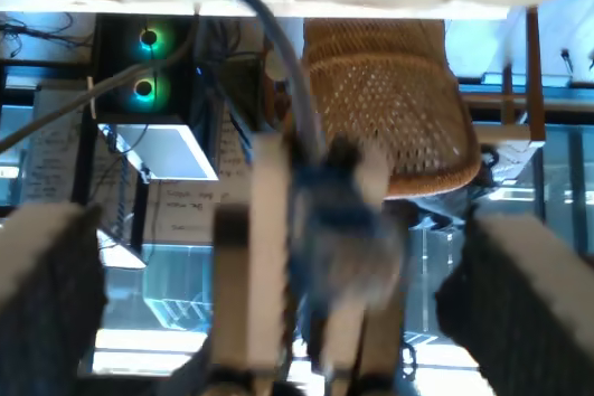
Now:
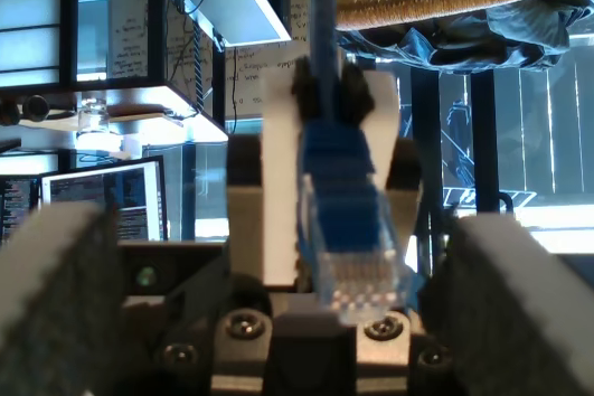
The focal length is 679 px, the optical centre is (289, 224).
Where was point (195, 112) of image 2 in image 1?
[113, 243]
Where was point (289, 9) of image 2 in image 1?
[217, 146]
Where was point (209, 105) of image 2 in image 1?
[128, 228]
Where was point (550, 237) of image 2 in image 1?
[445, 377]
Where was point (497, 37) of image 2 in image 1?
[412, 205]
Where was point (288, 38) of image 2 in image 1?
[214, 178]
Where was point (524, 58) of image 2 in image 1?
[434, 223]
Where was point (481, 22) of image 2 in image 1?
hidden
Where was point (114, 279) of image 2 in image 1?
on the gripper
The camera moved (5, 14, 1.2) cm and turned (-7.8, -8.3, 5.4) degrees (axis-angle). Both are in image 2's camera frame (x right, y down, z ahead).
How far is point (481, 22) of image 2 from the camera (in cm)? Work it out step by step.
Same point in image 1: hidden, so can't triangulate
Estimated depth ≈ 191.7 cm
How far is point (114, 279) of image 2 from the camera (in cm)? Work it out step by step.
Same point in image 1: it moves with the camera, so can't triangulate
Estimated depth ≈ 10.9 cm
